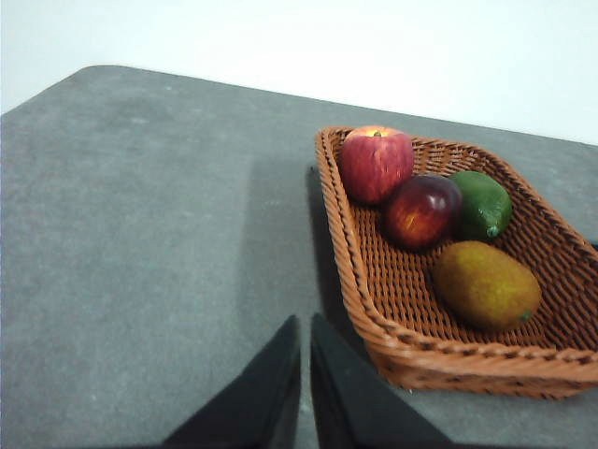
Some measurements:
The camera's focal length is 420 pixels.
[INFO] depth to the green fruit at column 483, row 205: 0.355 meters
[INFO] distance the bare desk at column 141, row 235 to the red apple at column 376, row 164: 0.203 meters
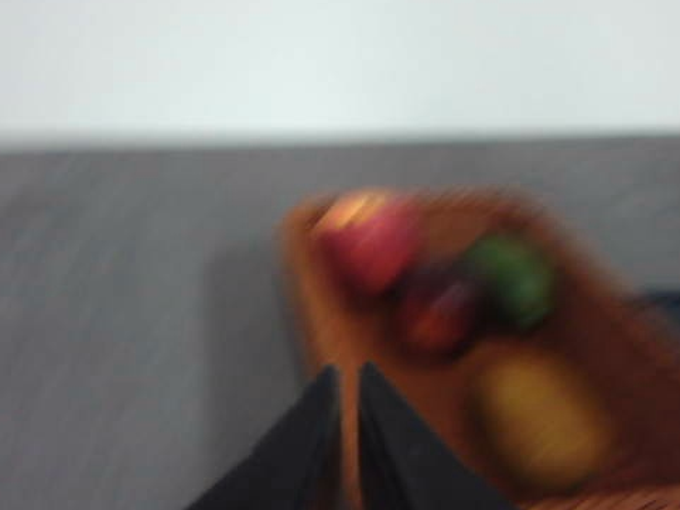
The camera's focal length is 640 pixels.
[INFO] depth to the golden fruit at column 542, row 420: 0.307 meters
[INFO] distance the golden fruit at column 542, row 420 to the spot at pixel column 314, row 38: 0.522 meters
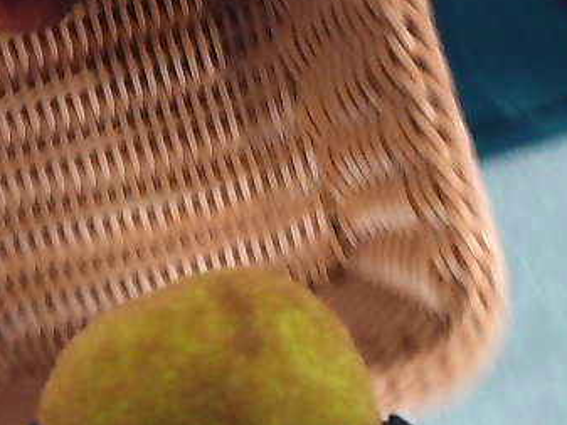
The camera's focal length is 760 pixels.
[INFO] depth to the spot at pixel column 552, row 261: 0.293 meters
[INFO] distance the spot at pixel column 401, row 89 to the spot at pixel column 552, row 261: 0.108 meters
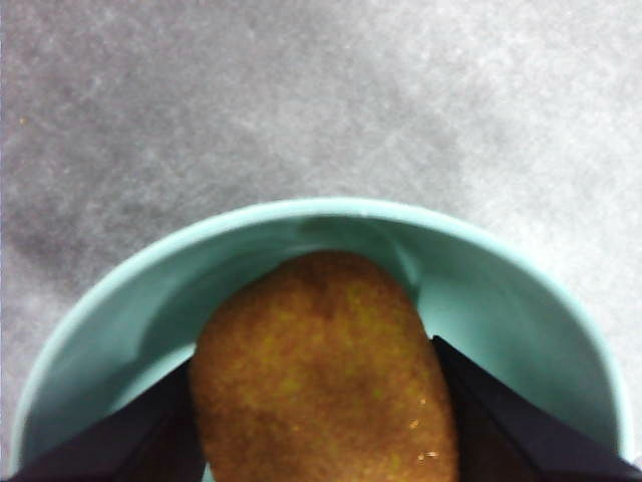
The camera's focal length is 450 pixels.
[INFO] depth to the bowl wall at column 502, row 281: 0.096 meters
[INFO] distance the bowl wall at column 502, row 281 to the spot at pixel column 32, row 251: 0.129 meters
